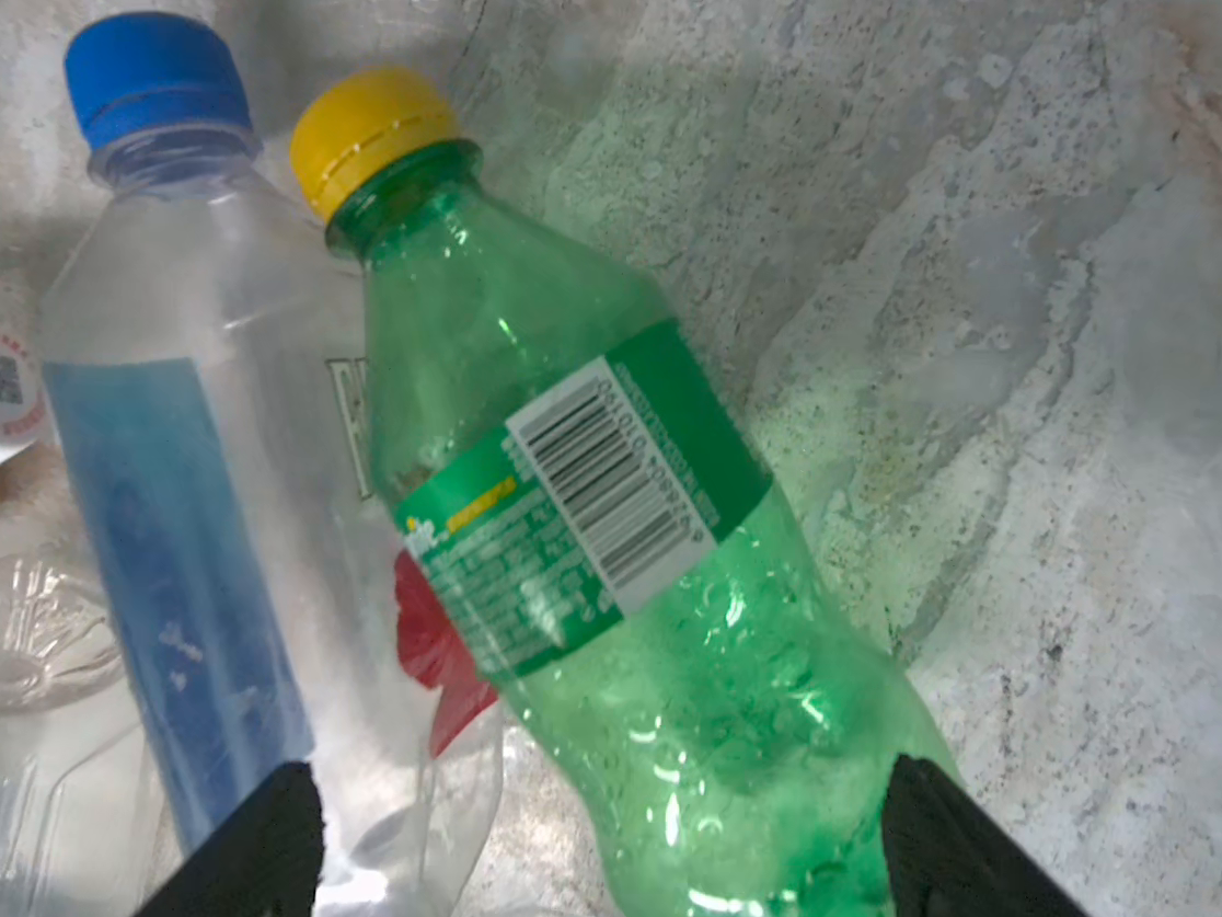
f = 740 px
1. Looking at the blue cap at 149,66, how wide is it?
20 mm.
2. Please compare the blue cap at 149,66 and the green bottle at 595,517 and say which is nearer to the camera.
The green bottle.
